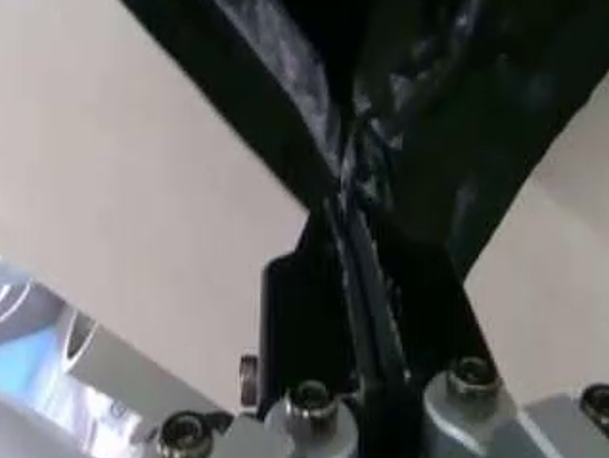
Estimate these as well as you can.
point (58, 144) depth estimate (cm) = 48.2
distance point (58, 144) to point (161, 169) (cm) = 8.5
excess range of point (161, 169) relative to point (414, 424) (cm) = 38.2
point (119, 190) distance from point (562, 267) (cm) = 34.4
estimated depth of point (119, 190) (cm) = 50.0
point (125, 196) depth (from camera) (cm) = 50.2
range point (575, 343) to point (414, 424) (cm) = 46.6
